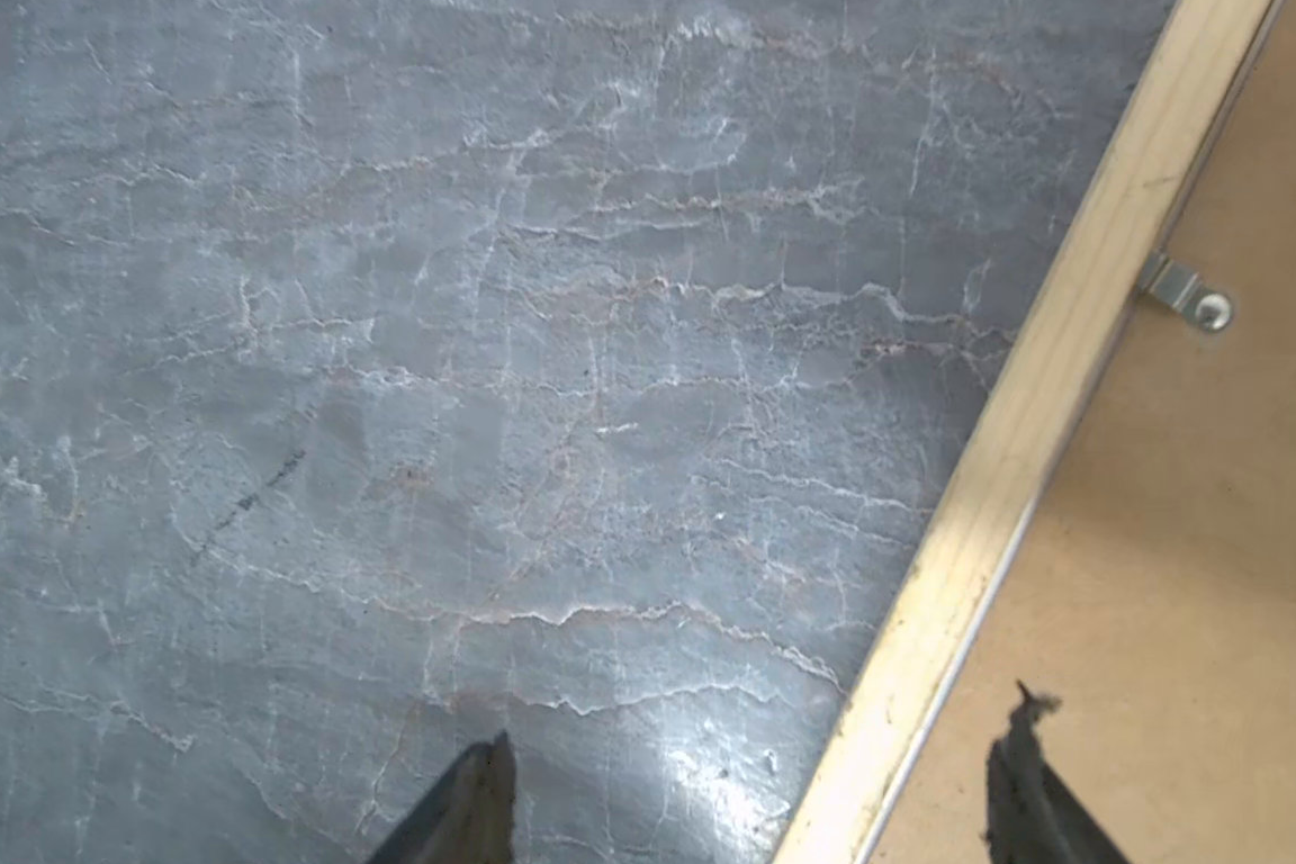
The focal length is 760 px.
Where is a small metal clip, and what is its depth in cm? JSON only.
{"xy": [1175, 285], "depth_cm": 15.0}
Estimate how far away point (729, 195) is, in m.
0.190
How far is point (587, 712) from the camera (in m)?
0.195
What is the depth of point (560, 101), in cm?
20.5
